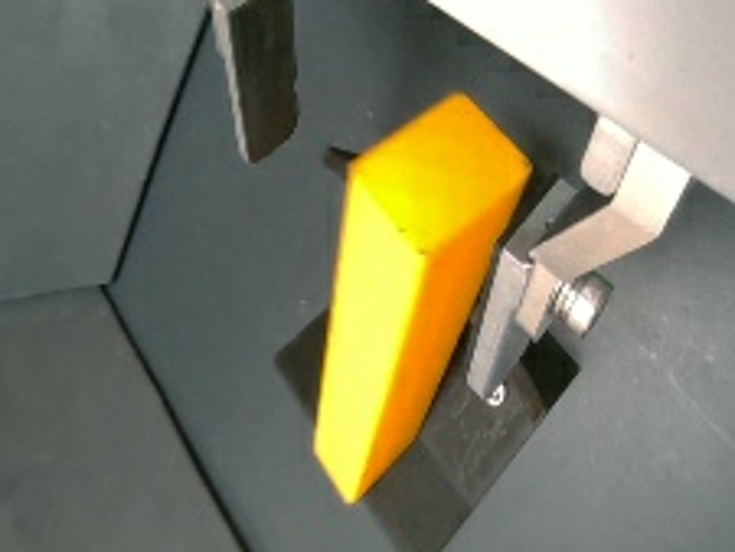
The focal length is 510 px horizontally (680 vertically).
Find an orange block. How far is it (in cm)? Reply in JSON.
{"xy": [426, 210], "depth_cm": 14.1}
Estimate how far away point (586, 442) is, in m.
0.240
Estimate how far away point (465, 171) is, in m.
0.150
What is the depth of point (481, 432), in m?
0.261
